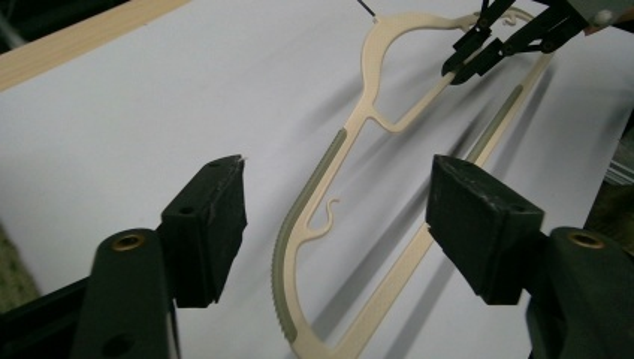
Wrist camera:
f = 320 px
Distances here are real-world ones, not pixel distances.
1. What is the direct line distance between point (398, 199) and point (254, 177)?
Around 12.1 centimetres.
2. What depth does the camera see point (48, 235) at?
Around 23.7 centimetres.
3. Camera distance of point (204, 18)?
Around 40.3 centimetres.
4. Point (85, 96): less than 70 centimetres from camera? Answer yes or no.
Yes.
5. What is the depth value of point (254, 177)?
Around 27.4 centimetres.
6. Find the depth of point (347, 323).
Around 21.3 centimetres.
